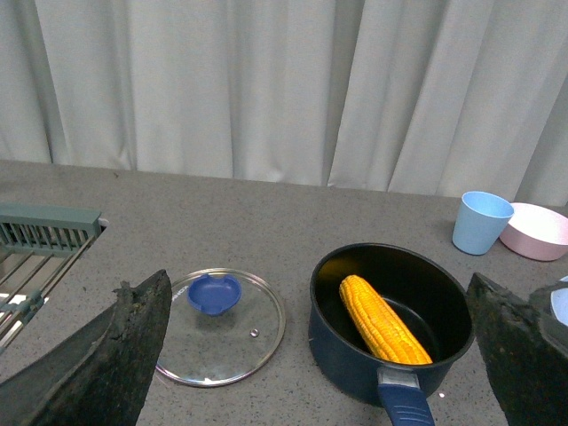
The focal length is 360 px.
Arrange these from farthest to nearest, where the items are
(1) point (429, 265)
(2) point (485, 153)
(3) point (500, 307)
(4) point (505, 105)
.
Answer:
(2) point (485, 153), (4) point (505, 105), (1) point (429, 265), (3) point (500, 307)

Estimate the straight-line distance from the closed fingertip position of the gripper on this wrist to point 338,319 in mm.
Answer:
353

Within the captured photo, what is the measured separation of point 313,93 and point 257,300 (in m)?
0.377

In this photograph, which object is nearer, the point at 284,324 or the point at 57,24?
the point at 284,324

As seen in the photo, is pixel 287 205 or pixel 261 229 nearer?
pixel 261 229

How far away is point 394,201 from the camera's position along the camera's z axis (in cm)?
70.8

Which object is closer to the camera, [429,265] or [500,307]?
[500,307]

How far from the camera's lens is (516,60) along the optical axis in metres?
0.585

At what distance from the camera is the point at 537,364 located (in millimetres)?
74

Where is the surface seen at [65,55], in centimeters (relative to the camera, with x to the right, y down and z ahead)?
(-38.4, -28.7, 61.6)

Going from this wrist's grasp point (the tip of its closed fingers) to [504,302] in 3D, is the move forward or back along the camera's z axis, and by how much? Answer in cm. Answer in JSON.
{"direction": "back", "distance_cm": 1.8}

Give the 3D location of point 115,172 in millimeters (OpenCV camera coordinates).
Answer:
(-352, -97, 738)

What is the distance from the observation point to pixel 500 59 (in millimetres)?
589

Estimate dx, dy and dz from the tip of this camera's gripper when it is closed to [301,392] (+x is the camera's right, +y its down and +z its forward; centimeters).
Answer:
(0.8, 16.0, 25.9)

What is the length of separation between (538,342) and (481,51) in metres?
0.662

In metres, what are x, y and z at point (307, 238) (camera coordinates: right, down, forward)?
(0.039, 0.032, 0.585)

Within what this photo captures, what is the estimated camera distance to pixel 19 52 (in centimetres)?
63.2

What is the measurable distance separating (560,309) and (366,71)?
44.9cm

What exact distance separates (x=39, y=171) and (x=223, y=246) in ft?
1.520

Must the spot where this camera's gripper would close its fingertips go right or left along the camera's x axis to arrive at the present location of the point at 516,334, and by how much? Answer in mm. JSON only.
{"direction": "right", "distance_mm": 42}

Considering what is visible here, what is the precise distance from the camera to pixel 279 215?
63.9 centimetres

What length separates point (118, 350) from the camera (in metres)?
0.072

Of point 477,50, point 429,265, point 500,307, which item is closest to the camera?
point 500,307

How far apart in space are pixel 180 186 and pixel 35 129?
1.062 ft

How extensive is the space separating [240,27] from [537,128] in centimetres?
56.3

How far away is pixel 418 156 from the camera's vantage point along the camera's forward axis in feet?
2.240

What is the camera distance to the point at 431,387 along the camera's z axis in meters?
0.328
